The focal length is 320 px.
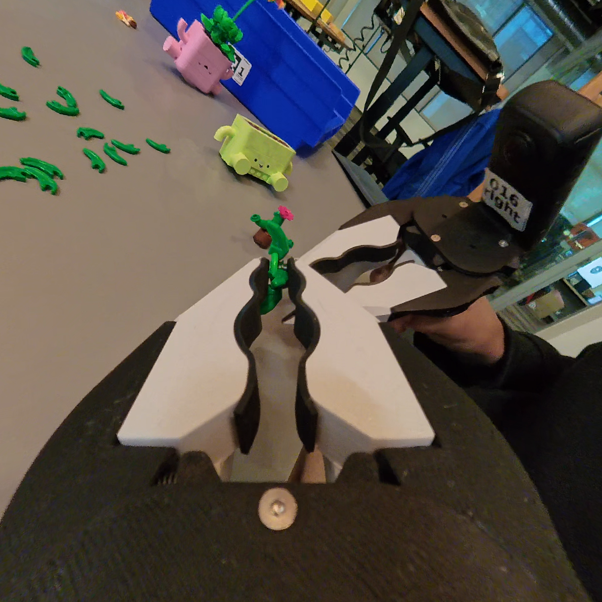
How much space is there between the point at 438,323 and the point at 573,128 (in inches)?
5.49

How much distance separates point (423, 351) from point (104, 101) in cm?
35.1

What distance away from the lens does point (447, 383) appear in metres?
0.08

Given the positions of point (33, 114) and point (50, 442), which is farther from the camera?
point (33, 114)

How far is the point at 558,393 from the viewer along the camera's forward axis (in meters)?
0.25

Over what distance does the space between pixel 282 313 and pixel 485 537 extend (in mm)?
196

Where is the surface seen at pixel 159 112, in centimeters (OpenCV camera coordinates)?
(-13.1, -17.4, 28.3)

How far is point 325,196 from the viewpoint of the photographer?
44.8 cm

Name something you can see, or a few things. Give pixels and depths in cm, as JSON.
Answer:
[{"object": "plant", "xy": [202, 57], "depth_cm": 33.6}, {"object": "grey table", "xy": [25, 301], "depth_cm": 13.0}, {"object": "blue bin", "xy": [273, 53], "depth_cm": 39.1}, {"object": "lime pot", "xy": [257, 156], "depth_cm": 30.5}]

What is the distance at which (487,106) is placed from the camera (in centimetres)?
137.5

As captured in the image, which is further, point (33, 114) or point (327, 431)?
point (33, 114)

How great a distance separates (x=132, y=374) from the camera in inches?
3.00

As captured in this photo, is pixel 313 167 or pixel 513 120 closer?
pixel 513 120

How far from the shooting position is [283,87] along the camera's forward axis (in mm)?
410

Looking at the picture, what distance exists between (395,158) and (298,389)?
7.652 feet

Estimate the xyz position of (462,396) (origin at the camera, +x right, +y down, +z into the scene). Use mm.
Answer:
(37, 22, 76)

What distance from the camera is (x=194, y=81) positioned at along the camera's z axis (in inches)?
13.96

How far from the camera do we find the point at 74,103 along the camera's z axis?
211mm
